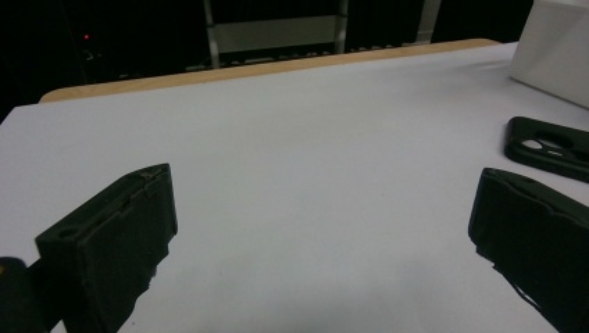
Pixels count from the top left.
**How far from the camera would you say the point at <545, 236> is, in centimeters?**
6.9

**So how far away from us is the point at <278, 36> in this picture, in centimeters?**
173.7

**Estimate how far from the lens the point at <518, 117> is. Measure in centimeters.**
29.7

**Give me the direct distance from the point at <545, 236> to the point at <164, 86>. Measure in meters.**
0.440

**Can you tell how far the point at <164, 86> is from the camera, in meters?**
0.416

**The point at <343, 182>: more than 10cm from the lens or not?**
yes

